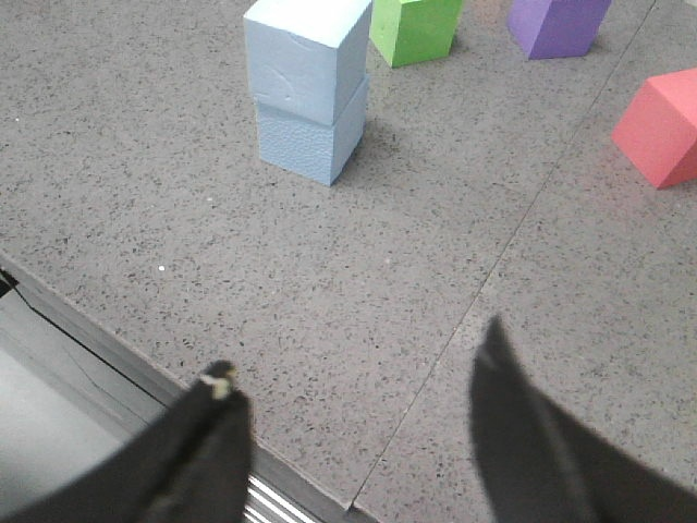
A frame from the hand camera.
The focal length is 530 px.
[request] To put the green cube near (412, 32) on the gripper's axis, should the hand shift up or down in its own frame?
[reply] up
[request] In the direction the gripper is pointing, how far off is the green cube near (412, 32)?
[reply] 40.0 cm
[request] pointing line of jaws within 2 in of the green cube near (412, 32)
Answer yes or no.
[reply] no
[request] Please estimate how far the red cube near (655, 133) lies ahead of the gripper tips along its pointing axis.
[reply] 32.0 cm
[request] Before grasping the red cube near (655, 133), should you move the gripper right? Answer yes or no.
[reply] yes
